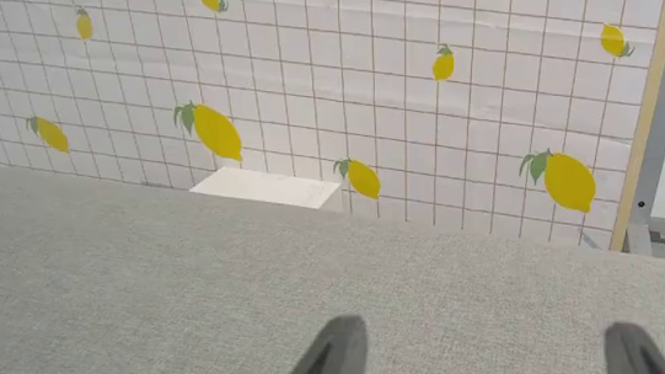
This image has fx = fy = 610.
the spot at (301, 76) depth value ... 99 centimetres
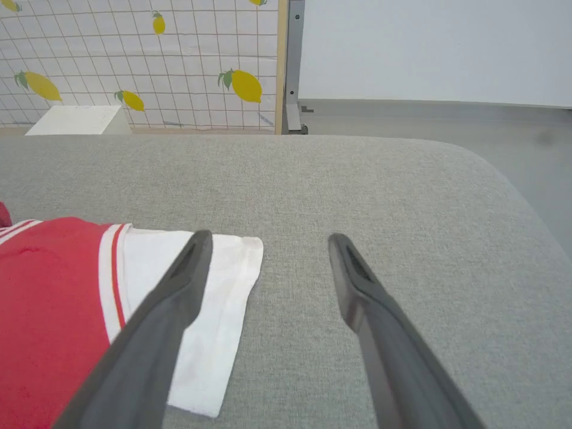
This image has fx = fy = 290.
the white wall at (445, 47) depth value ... 91 centimetres
